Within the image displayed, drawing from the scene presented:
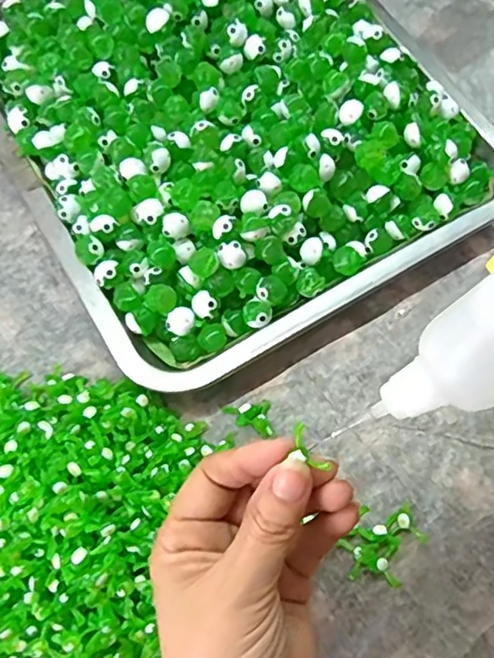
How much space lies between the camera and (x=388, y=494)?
29.0cm

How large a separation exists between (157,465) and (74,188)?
6.50 inches

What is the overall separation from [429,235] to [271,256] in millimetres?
92

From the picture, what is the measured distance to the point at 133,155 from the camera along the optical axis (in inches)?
13.13

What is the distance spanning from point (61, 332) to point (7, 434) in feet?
0.219

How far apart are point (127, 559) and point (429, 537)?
0.478 feet

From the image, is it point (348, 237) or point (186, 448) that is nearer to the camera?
point (186, 448)

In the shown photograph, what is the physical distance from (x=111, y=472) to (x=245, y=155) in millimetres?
187

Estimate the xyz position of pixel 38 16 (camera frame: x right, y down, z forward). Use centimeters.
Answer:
(-12.7, -19.1, 38.2)

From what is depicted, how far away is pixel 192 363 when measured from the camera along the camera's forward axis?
0.309 meters

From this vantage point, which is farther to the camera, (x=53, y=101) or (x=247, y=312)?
(x=53, y=101)

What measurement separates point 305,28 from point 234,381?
22.9 centimetres

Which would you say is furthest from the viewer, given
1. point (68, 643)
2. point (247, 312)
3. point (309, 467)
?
point (247, 312)

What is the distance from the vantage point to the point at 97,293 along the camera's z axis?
1.058 ft

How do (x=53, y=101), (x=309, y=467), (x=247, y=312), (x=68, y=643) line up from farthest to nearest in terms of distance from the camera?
(x=53, y=101)
(x=247, y=312)
(x=68, y=643)
(x=309, y=467)

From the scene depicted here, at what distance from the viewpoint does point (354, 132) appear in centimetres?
33.9

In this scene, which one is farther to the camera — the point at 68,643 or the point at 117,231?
the point at 117,231

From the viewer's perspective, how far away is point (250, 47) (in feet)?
1.208

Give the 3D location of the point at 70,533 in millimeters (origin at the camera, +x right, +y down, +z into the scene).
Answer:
(-78, 91, 262)

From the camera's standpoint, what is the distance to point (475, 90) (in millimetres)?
390

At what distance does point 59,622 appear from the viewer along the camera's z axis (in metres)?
0.266

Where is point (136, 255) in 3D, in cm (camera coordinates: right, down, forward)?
(-5.9, -3.9, 32.6)

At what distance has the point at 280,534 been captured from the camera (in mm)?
205
